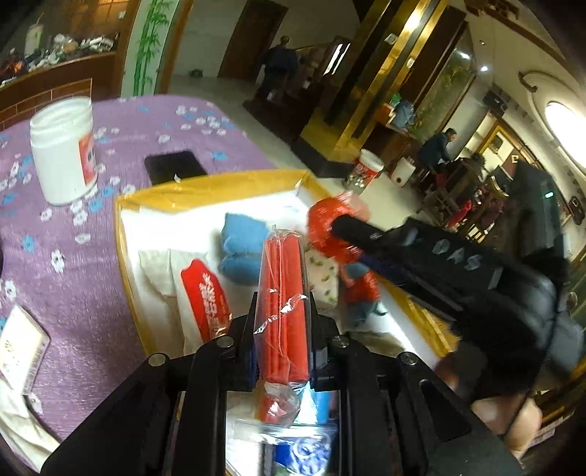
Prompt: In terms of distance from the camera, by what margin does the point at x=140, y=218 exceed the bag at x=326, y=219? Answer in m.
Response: 0.025 m

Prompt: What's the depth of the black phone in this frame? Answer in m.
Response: 0.275 m

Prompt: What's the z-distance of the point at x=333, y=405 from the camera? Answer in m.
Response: 0.117 m

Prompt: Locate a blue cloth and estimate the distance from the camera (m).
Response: x=240, y=248, 0.181 m

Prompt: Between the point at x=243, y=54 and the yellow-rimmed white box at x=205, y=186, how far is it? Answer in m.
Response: 4.905 m

